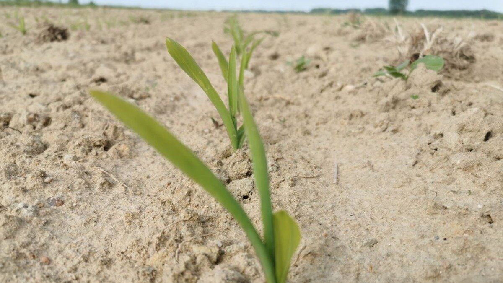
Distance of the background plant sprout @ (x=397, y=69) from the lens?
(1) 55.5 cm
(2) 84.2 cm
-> 2
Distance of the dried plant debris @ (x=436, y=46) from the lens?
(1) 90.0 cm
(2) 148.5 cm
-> 1
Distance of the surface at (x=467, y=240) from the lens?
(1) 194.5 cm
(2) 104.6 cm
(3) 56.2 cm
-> 3
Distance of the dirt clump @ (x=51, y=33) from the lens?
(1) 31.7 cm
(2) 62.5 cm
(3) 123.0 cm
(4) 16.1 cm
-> 3
